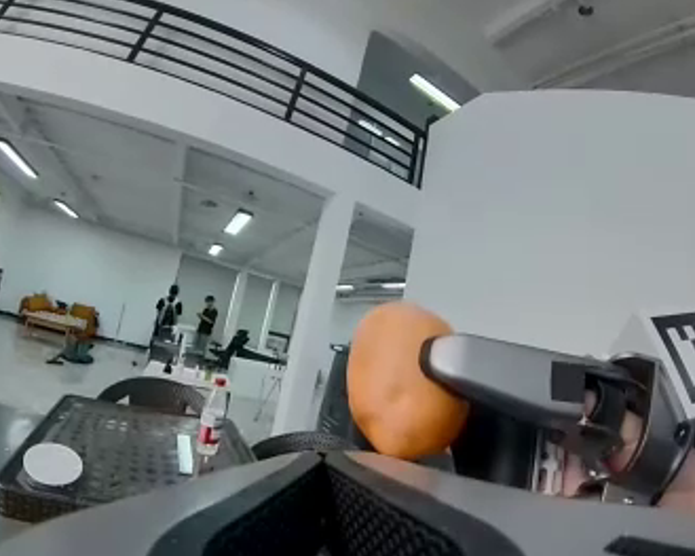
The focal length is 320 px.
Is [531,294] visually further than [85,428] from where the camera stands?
Yes

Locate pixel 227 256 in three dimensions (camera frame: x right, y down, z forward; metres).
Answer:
(-2.287, -0.421, 5.810)

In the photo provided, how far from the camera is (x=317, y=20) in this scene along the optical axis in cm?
308.2

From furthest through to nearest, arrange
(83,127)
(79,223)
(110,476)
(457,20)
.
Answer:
(79,223) > (457,20) > (83,127) > (110,476)

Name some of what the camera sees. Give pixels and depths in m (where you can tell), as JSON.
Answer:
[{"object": "food", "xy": [398, 377]}, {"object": "plate", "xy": [55, 461], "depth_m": 0.437}]

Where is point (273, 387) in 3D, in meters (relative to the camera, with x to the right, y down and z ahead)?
(-1.178, 1.775, 4.856)

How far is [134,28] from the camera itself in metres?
2.03

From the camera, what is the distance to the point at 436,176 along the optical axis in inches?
125.81

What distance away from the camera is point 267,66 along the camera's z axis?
267.2 centimetres

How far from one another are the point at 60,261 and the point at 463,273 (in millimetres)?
7057

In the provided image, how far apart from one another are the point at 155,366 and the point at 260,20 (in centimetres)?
344.6

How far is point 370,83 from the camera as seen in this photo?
4.43m

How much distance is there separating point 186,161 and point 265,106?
1065 mm

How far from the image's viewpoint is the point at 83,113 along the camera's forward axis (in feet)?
7.06

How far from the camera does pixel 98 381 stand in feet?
10.66

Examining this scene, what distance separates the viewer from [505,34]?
155.99 inches

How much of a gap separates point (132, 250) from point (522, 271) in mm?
6690

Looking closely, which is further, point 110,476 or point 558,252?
point 558,252
